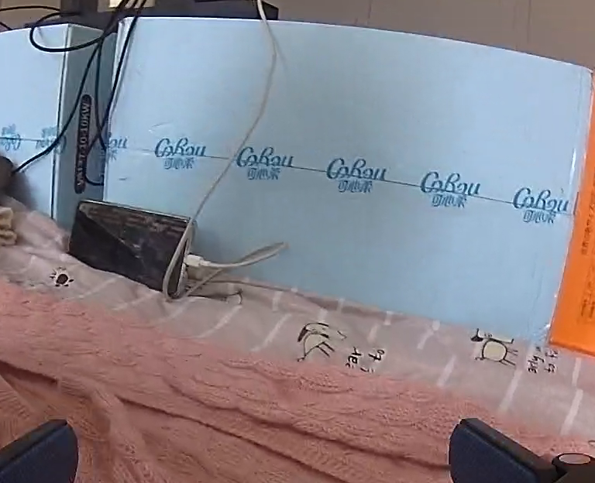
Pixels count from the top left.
Question: The spot at pixel (322, 395) — depth?
Answer: Its depth is about 325 mm.

Question: closest to cam between the spot at pixel (225, 365) and the spot at pixel (52, 52)?
Answer: The nearer one is the spot at pixel (225, 365).

Question: For the spot at pixel (521, 175) and the spot at pixel (223, 347), whose distance to the camera is larger?
Answer: Farther: the spot at pixel (521, 175)

